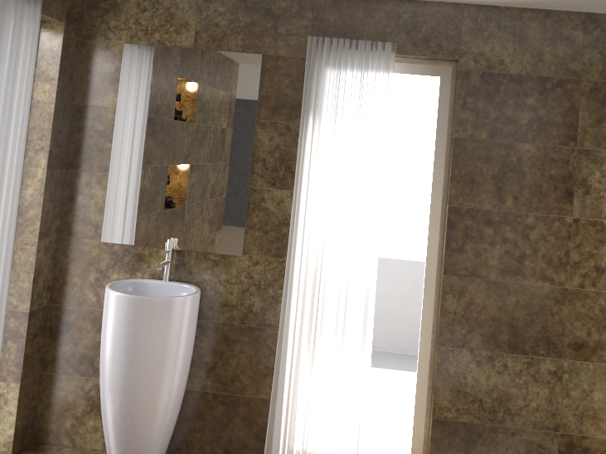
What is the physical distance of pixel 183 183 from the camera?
389cm

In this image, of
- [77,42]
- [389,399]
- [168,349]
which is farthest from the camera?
[389,399]

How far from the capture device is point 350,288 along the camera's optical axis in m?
3.83

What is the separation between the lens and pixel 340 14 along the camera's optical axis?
3.70 meters

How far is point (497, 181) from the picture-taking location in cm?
368

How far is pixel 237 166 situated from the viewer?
3.85 m

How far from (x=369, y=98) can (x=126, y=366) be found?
1746mm

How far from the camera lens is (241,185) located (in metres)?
3.85

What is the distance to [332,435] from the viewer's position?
3879 millimetres

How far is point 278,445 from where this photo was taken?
12.8ft

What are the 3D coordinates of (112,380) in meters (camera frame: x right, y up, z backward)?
(-0.89, -0.70, -3.61)

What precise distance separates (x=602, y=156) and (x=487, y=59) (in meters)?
0.77

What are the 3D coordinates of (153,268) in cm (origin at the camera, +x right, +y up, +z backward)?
(-79, -20, -397)

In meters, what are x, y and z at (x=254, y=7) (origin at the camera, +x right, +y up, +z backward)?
(-0.27, 1.18, -3.76)

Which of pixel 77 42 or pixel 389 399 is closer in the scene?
pixel 77 42

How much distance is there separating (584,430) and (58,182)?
2.99m

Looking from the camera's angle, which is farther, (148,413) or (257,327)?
(257,327)

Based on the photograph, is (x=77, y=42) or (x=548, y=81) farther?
(x=77, y=42)

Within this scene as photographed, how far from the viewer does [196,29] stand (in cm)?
382

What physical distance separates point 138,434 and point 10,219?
116 cm

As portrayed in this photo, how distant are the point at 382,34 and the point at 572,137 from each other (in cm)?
113

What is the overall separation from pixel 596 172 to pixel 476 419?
1392 mm

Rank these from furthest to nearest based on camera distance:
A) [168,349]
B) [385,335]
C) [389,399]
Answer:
1. [385,335]
2. [389,399]
3. [168,349]
